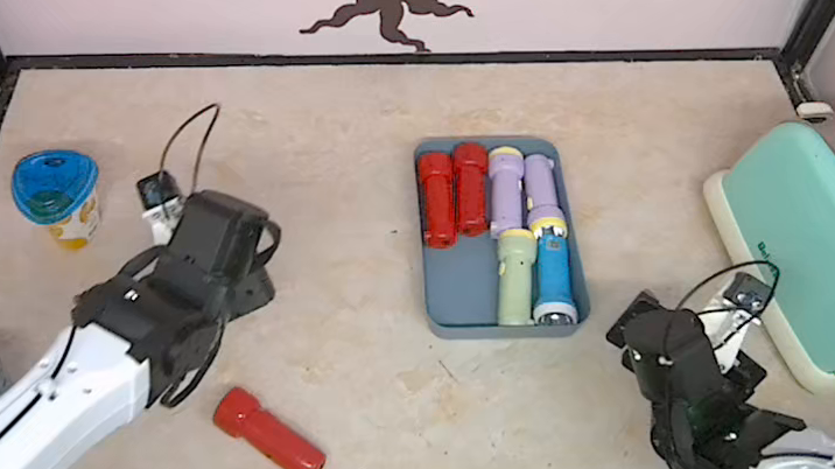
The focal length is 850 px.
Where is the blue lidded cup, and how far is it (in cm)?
(58, 189), 96.6 cm
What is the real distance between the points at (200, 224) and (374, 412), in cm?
38.4
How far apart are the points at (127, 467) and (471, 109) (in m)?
0.629
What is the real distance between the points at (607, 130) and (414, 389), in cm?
46.9
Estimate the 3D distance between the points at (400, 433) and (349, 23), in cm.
59.1
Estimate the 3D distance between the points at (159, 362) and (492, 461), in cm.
45.1
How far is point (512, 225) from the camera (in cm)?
101.2
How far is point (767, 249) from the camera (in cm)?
94.5
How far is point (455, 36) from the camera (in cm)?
124.2
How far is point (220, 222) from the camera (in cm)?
62.9
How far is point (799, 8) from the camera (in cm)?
123.3
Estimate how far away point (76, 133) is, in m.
1.158
